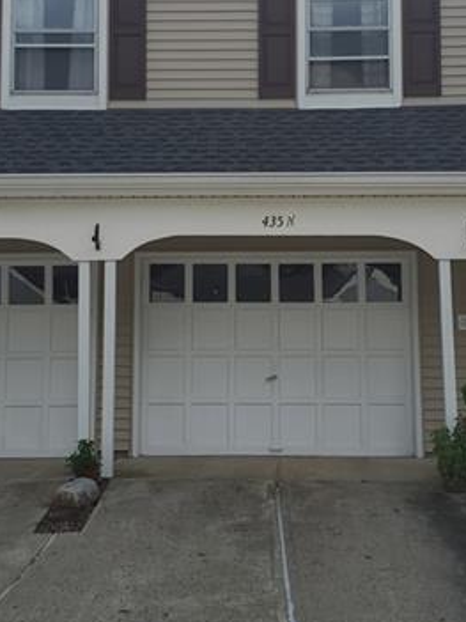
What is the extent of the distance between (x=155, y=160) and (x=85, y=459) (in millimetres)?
2944

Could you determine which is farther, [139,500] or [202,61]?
[202,61]

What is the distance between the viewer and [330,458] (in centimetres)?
841

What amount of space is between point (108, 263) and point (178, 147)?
1373 mm

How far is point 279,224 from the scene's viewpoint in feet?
23.5

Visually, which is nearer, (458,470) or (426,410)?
(458,470)

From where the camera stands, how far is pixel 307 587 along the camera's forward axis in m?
5.20

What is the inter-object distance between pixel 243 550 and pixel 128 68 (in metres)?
5.42

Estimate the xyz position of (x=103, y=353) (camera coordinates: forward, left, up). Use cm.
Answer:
(772, 130, -40)

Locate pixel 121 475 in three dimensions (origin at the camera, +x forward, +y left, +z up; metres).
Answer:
(7.66, 1.09, -1.59)

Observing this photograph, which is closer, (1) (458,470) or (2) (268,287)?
(1) (458,470)

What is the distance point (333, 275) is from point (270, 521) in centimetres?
305

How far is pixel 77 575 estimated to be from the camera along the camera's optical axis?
5.46 metres

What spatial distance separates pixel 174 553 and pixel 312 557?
102 centimetres

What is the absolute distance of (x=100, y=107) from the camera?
27.8 ft

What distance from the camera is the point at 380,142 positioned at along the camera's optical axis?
24.7ft

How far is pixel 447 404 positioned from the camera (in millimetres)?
7239

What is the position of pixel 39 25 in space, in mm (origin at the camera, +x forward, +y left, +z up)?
(8560, 2277, 3369)

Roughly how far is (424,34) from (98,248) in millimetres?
4446

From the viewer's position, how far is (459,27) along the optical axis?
8.27m

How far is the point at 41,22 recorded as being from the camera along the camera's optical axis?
8.56m
